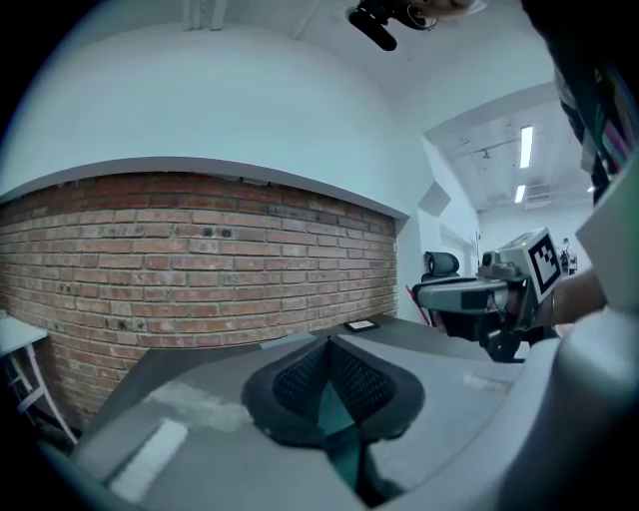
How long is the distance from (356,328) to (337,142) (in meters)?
0.916

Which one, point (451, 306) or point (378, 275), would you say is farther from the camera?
point (378, 275)

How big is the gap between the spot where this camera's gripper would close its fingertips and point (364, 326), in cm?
68.9

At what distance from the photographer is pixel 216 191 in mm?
489

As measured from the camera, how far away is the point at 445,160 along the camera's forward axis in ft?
4.149

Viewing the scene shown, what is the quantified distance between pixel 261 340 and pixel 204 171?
0.693 m

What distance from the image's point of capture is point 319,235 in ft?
2.352

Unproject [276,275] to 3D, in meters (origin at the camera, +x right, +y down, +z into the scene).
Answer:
(-0.194, 0.077, 0.600)

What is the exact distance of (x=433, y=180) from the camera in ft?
2.734

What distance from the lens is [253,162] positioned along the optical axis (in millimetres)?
443

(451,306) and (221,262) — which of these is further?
(221,262)

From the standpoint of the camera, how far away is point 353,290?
2.651 ft

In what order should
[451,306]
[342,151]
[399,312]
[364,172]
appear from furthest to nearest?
[399,312] → [364,172] → [342,151] → [451,306]

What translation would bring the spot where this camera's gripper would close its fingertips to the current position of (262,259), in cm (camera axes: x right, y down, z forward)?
(-25.1, -4.3, 46.5)

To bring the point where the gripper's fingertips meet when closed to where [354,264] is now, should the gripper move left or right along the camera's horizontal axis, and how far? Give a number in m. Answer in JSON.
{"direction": "right", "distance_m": 0.167}

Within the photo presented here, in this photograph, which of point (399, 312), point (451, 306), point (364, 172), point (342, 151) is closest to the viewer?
point (451, 306)

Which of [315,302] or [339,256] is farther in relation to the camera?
[339,256]

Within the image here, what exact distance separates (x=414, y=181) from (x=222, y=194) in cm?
121.0

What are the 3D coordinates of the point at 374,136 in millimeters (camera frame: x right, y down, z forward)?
(330, -776, 782)

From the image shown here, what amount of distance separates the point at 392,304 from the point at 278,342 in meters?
0.817

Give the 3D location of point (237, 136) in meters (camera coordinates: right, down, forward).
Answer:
(-0.308, -0.435, 0.410)

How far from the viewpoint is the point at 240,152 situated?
1.374 ft

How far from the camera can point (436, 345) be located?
460mm

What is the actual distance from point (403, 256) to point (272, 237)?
0.896m

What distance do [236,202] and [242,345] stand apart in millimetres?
566

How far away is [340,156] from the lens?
63.9 cm

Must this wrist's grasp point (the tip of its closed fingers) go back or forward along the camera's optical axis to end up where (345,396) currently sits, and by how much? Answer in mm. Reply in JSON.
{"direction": "back", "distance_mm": 34}
